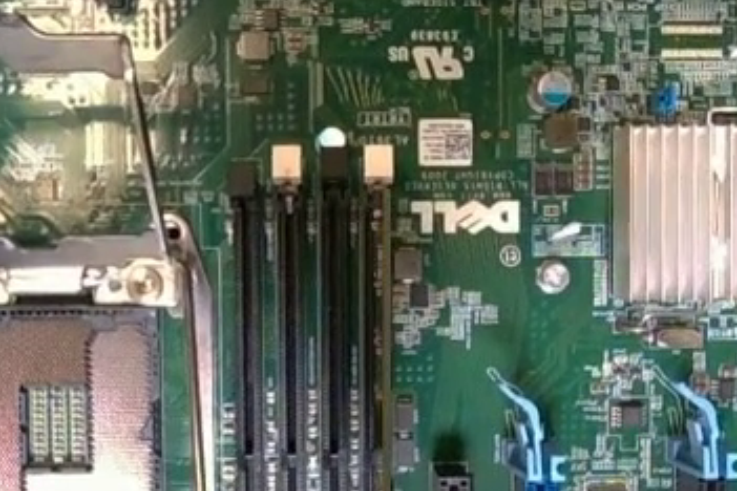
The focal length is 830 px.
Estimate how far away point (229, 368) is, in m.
0.203
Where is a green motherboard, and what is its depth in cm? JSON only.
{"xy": [391, 124], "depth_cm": 20.2}
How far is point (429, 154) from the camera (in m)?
0.202
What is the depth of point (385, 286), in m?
0.198
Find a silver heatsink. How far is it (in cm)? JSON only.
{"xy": [712, 202], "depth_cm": 19.3}
